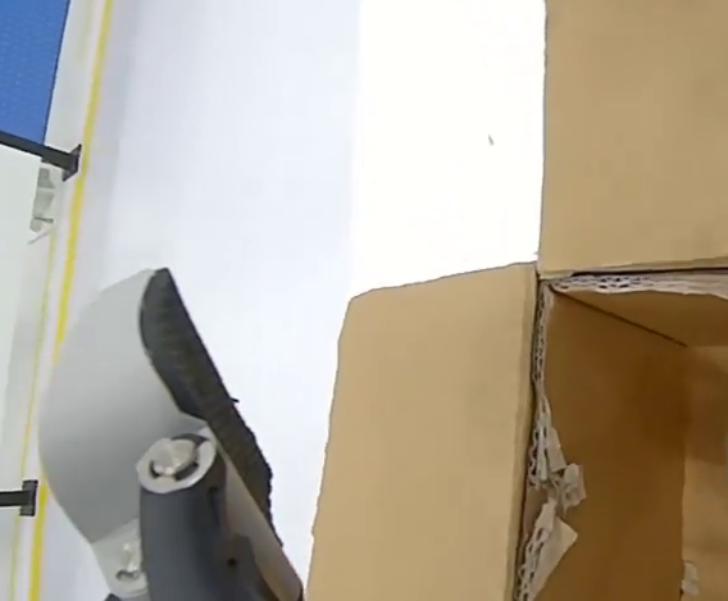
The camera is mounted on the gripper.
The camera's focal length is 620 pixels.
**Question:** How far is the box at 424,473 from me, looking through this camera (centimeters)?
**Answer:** Around 24.0 cm.

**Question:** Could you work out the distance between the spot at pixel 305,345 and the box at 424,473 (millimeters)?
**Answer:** Around 1411 mm.

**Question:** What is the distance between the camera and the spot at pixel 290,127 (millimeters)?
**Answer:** Around 1861 mm.

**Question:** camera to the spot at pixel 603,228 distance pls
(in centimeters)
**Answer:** Around 19.9 cm.

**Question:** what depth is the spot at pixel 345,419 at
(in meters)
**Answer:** Around 0.280 m.

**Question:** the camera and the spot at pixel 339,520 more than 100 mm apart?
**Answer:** Yes.

